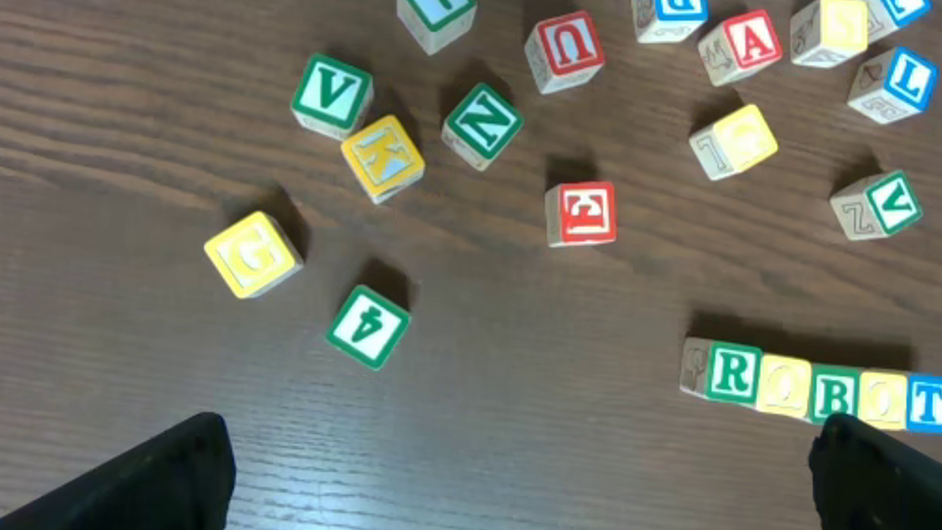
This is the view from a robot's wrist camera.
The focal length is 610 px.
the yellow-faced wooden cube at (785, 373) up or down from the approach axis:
down
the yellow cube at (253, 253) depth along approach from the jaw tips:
17.4 cm
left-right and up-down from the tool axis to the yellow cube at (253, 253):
left by 12.0 cm, down by 5.8 cm
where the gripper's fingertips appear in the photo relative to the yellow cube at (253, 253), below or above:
below
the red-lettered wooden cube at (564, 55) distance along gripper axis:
25.2 cm
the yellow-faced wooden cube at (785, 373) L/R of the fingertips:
right
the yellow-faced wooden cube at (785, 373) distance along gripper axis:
18.7 cm
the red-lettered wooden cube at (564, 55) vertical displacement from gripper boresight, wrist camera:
up by 1.7 cm
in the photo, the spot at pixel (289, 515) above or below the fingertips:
below
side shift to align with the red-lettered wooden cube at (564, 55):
right by 2.4 cm
